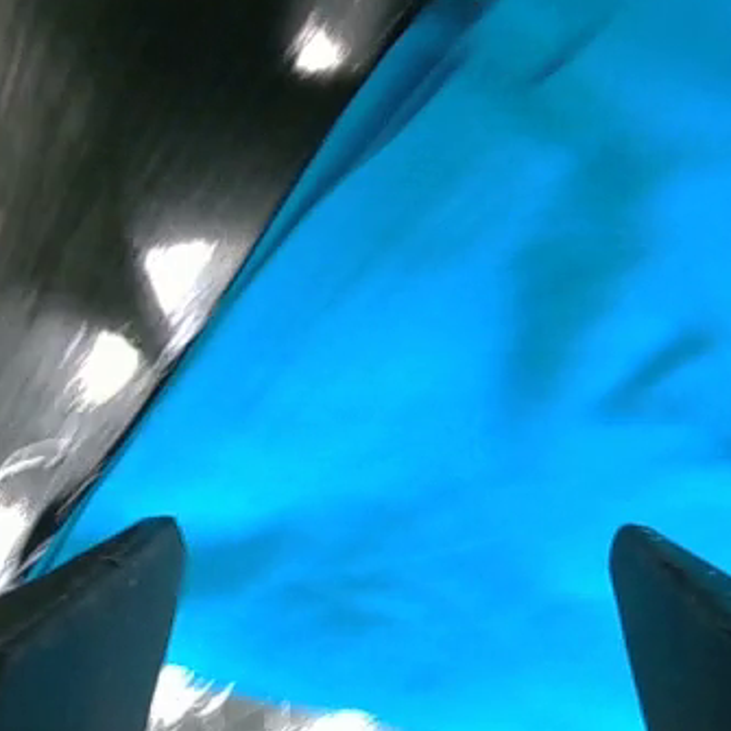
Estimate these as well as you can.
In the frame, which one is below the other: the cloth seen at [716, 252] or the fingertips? The fingertips appear below the cloth seen at [716, 252] in the frame.
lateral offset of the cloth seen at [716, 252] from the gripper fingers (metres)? Roughly 0.066 m to the right.
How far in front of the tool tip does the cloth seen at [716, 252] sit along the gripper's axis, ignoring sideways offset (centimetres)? 6.1 cm from the fingertips.
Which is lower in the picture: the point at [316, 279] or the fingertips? In the picture, the fingertips appear lower than the point at [316, 279].
